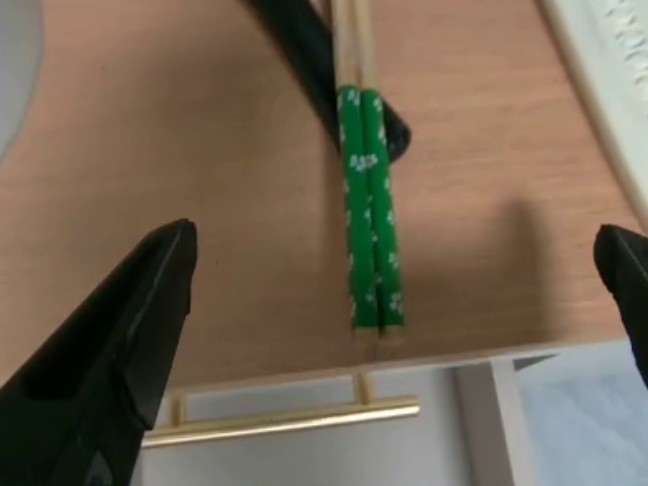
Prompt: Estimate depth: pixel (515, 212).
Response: It's 15.4 centimeters away.

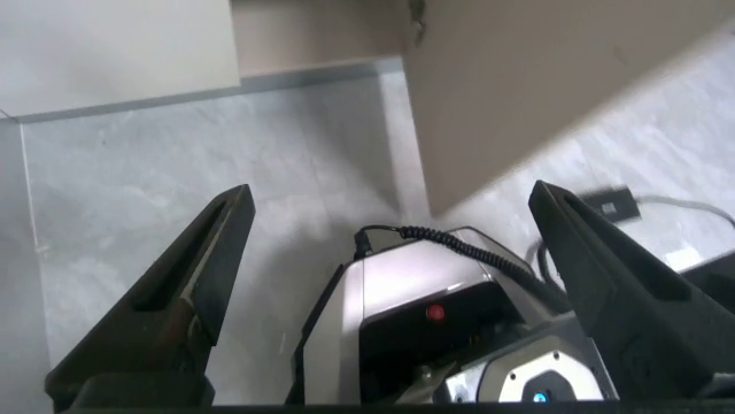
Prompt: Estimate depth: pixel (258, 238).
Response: It's 77.0 centimeters away.

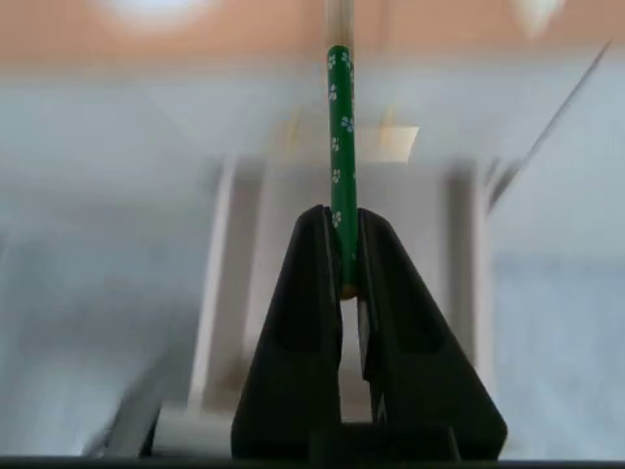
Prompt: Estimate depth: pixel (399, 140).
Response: It's 43.4 centimeters away.

